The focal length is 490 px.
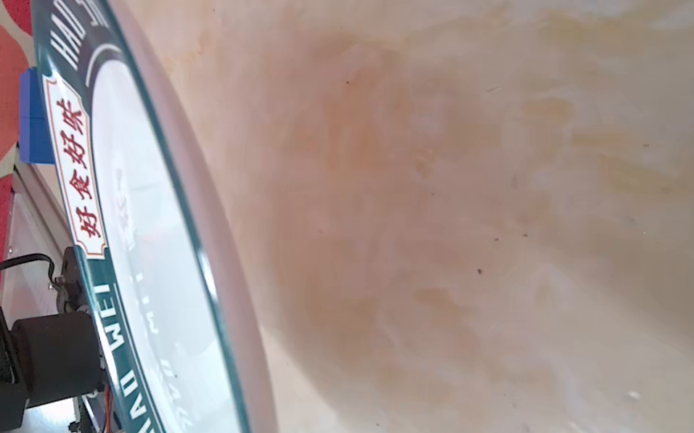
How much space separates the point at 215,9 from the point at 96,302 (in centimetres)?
16.5

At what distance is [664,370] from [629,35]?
0.09m

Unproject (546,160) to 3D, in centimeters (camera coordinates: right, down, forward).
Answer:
(6.0, -1.6, 16.2)

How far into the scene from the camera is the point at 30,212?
51.2 cm

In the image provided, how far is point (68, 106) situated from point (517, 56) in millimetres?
152

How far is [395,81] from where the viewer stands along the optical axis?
0.648ft

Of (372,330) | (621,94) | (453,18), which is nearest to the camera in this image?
(621,94)

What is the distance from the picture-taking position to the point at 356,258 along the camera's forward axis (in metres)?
0.21

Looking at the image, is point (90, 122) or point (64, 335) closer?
point (90, 122)

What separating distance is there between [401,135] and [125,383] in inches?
5.87

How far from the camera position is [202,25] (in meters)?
0.28

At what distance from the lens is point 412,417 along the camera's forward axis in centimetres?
19.3

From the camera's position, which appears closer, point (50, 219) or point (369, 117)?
point (369, 117)

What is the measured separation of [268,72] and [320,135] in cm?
4.7

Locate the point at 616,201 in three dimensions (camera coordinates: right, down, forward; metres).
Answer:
(0.075, -0.003, 0.151)

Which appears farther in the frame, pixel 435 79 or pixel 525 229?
pixel 435 79

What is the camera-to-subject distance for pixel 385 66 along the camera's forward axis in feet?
0.66

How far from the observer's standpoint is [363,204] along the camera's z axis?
0.681 feet

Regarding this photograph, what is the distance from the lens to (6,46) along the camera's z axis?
0.49 meters

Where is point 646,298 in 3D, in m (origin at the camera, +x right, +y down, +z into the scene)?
(0.080, 0.022, 0.146)

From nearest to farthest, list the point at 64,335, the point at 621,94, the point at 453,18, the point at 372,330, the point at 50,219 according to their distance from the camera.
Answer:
the point at 621,94 < the point at 453,18 < the point at 372,330 < the point at 64,335 < the point at 50,219

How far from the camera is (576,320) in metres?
0.16

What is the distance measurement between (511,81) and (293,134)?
0.329 ft
